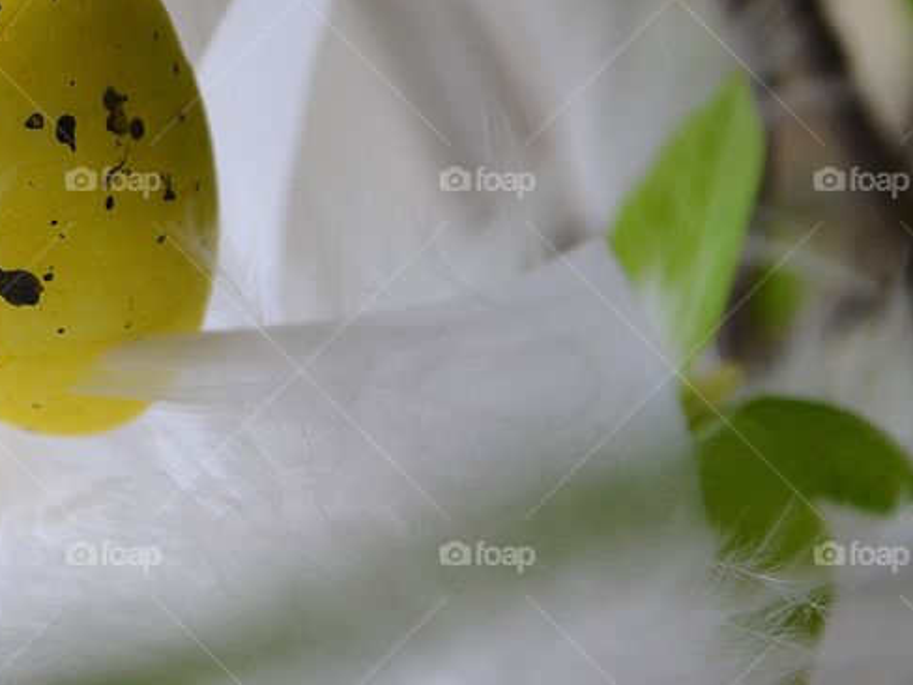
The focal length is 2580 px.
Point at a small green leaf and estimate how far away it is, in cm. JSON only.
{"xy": [695, 216], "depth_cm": 19.6}
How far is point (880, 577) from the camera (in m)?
0.182
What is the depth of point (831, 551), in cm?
18.1
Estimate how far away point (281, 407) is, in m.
0.179
